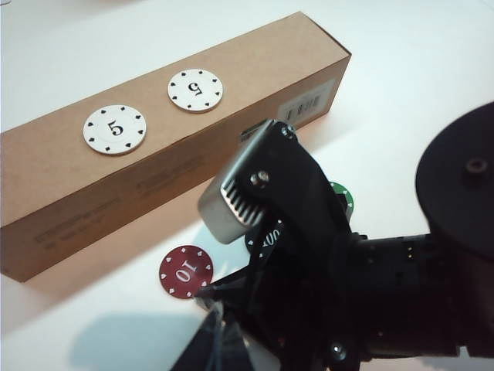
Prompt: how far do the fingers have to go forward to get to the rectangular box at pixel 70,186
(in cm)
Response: 11.5 cm more.

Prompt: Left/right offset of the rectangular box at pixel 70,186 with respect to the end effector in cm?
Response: Should be 9.9 cm left.

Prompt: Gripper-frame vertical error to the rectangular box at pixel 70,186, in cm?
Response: Move the gripper 2.1 cm down.

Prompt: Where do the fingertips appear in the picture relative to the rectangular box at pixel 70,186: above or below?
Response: In the picture, the fingertips are below the rectangular box at pixel 70,186.

